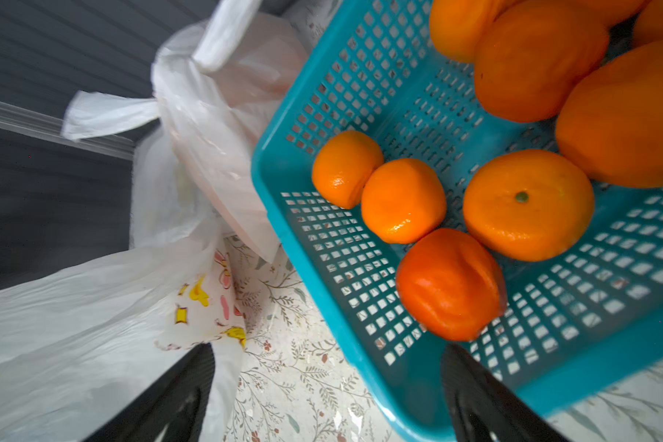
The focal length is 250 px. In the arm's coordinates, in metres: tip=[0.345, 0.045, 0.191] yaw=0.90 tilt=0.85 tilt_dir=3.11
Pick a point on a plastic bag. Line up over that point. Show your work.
Plastic bag: at (84, 329)
Where the gripper would land: (413, 315)
Gap right in the picture ≈ -0.251 m
Gap up in the picture ≈ -0.020 m
Picture right, in the arm's axes = (cos(yaw), sin(yaw)) = (cos(0.90), sin(0.90)) = (0.622, 0.783)
Picture up, in the arm's axes = (-sin(yaw), cos(yaw)) = (-0.783, 0.622)
Move = gap right · picture right + gap up · picture up = -0.251 · (0.622, 0.783) + (-0.020) · (-0.783, 0.622) = (-0.140, -0.209) m
New position = tip + move = (0.345, 0.045) + (-0.140, -0.209) = (0.205, -0.164) m
Distance to move = √((-0.140)² + (-0.209)²) = 0.252 m
Already lined up (within 0.02 m)? 0.252 ≥ 0.02, so no
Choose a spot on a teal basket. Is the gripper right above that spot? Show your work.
Teal basket: at (599, 312)
Where the gripper would land: (413, 315)
Gap right in the picture ≈ 0.095 m
Gap up in the picture ≈ 0.014 m
Picture right, in the arm's axes = (cos(yaw), sin(yaw)) = (cos(0.90), sin(0.90)) = (0.622, 0.783)
Picture up, in the arm's axes = (-sin(yaw), cos(yaw)) = (-0.783, 0.622)
Move = gap right · picture right + gap up · picture up = 0.095 · (0.622, 0.783) + 0.014 · (-0.783, 0.622) = (0.048, 0.083) m
New position = tip + move = (0.345, 0.045) + (0.048, 0.083) = (0.393, 0.128) m
Distance to move = √(0.048² + 0.083²) = 0.096 m
Lined up (within 0.02 m)? 0.096 ≥ 0.02, so no
